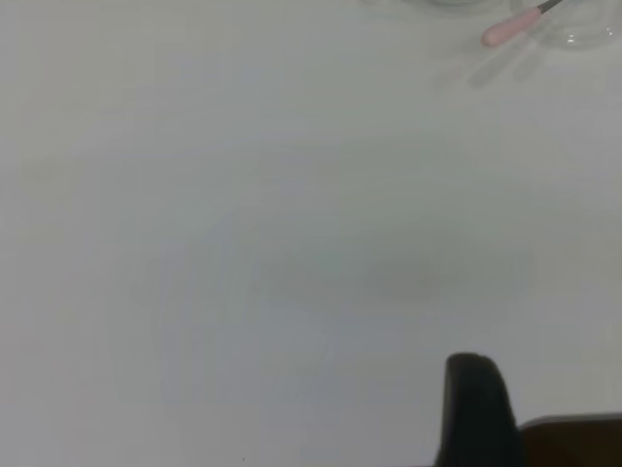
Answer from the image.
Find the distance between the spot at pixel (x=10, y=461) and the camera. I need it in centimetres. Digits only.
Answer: 47.9
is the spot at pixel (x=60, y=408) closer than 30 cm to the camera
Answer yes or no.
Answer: no
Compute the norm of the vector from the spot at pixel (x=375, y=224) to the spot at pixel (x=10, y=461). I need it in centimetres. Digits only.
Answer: 26.9
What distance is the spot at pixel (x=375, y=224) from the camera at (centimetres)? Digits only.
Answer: 51.6
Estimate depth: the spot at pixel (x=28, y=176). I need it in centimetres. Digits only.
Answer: 56.5
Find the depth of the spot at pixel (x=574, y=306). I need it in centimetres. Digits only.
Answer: 47.5
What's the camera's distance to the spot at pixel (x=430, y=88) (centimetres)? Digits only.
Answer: 55.7
